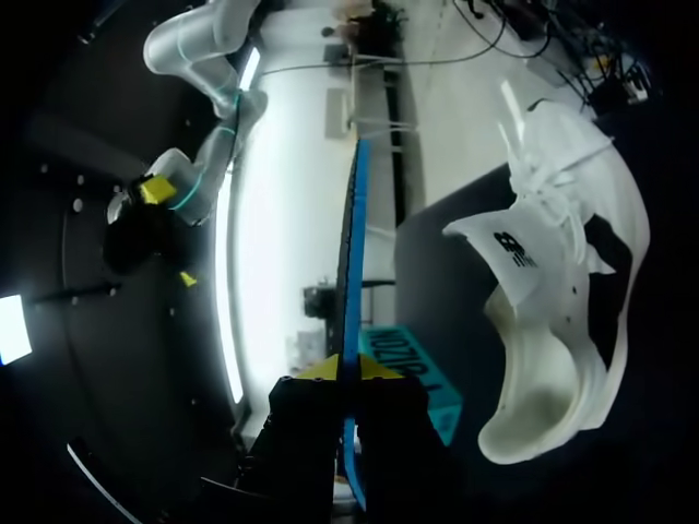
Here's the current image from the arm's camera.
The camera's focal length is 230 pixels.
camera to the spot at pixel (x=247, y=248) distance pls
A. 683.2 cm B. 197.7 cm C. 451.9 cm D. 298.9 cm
D
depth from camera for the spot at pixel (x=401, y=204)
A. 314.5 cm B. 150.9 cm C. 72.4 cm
A
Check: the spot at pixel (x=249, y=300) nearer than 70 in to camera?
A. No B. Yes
A
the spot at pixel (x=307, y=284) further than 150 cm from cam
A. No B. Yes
B
